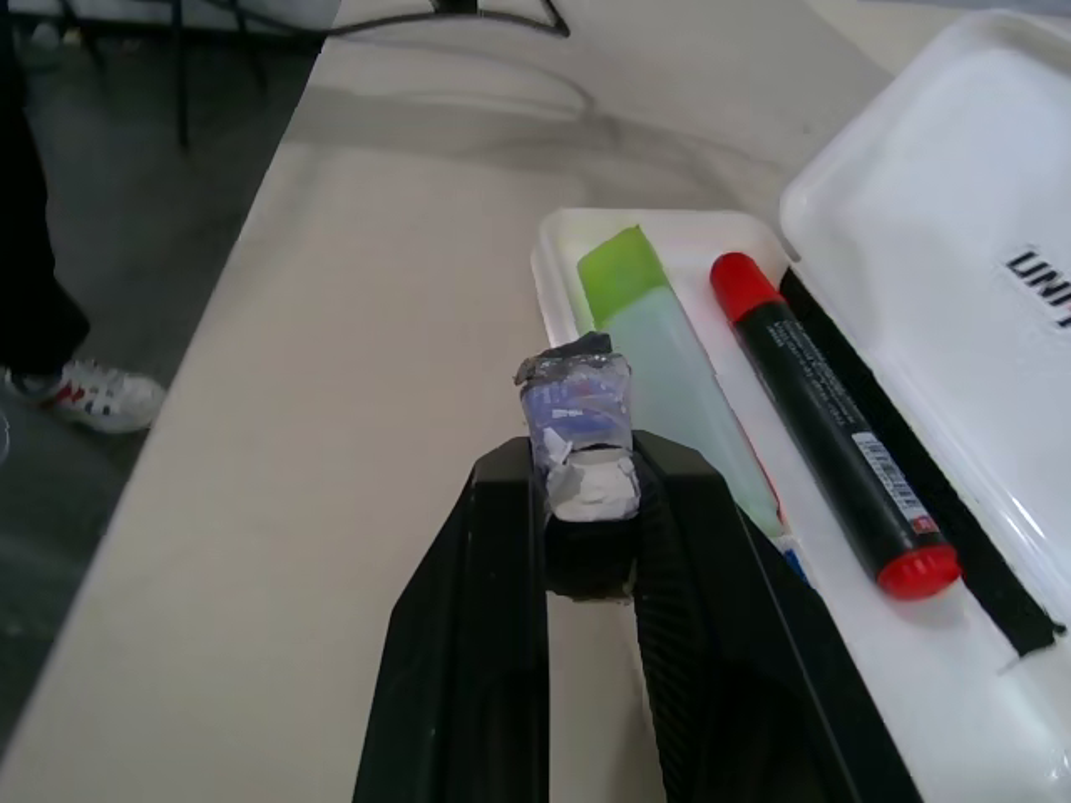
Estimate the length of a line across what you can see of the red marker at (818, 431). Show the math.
Physical size ≈ 1.8 cm
Opposite edges: (798, 445), (855, 407)
Size in the image = sqrt((855 - 798)^2 + (445 - 407)^2) = 69 px
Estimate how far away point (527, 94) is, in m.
0.35
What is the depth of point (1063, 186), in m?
0.18
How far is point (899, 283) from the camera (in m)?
0.21
